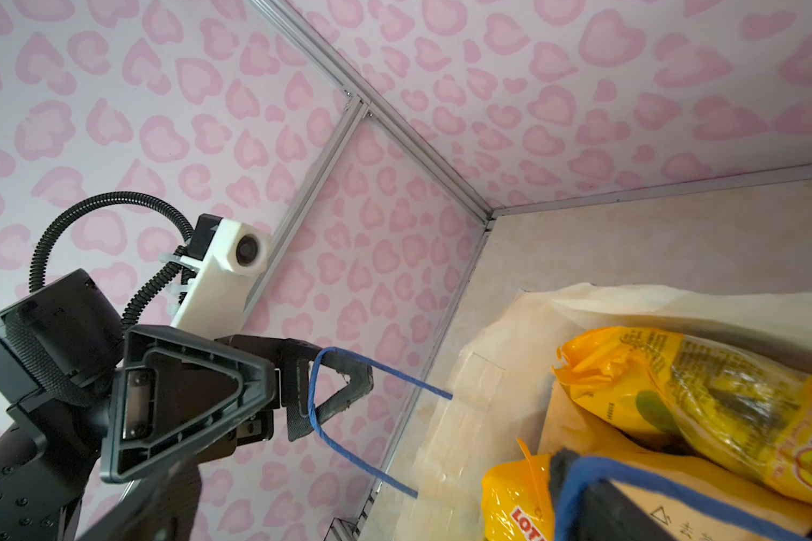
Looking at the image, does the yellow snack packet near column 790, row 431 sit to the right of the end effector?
yep
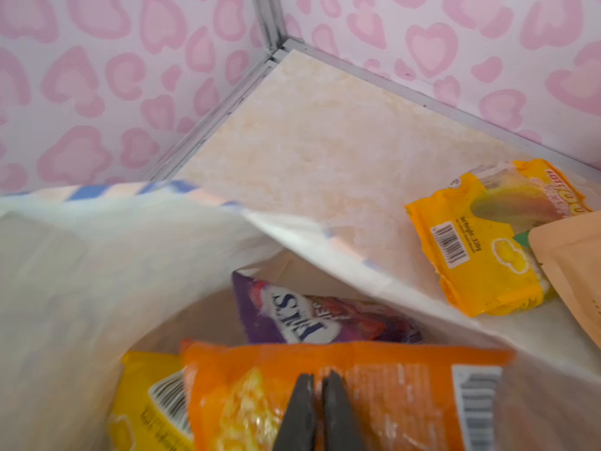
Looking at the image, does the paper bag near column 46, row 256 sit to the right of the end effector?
nope
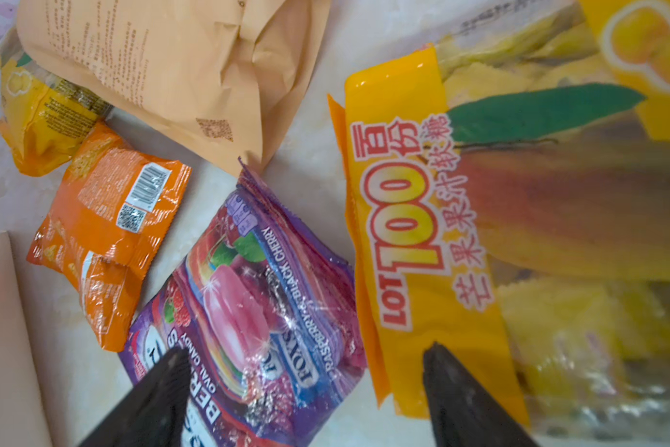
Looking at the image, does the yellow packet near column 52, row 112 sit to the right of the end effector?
nope
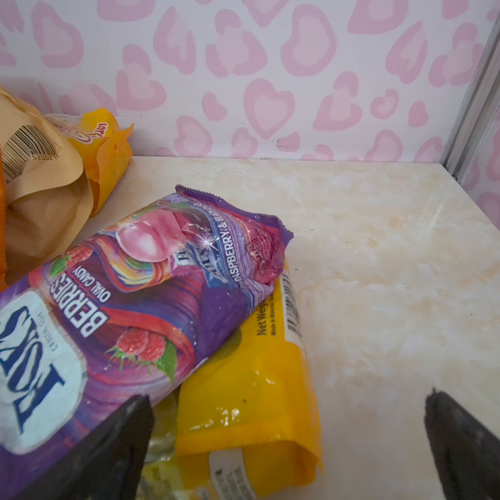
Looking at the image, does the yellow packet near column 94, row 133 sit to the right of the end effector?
nope
